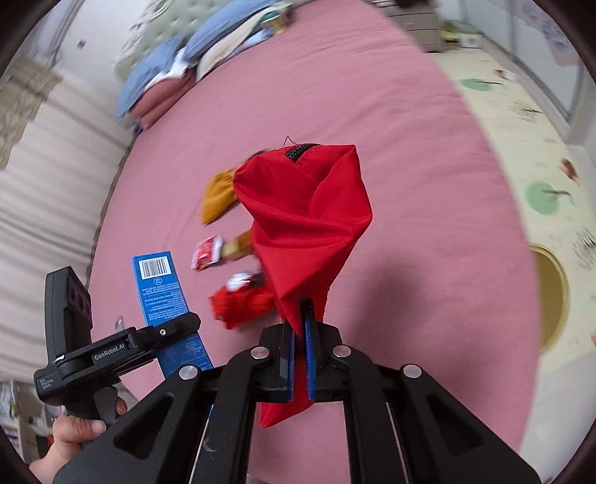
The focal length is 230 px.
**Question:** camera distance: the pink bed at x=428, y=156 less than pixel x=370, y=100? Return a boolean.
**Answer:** true

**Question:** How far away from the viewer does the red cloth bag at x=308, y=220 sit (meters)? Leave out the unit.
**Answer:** 0.129

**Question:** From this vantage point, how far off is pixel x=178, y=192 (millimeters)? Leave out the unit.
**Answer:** 611

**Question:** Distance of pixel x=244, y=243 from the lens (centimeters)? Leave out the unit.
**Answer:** 38.2

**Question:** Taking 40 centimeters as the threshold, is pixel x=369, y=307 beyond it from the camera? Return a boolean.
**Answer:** false

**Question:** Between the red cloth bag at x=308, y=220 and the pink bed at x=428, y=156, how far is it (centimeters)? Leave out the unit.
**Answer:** 28.7

